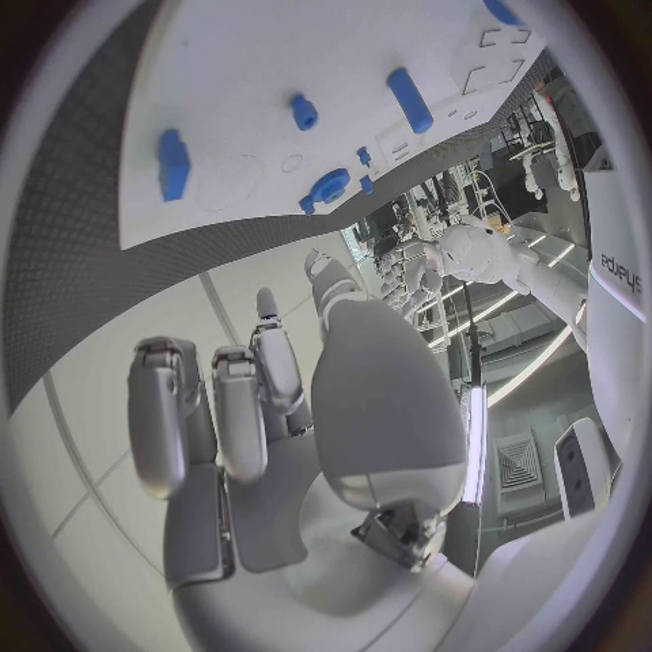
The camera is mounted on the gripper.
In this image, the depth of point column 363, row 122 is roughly 13.1 centimeters.
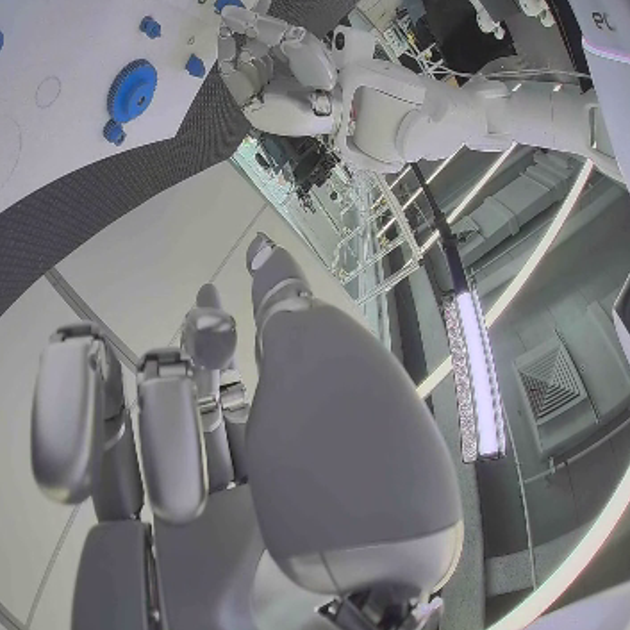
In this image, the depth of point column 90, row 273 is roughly 59.9 centimeters.
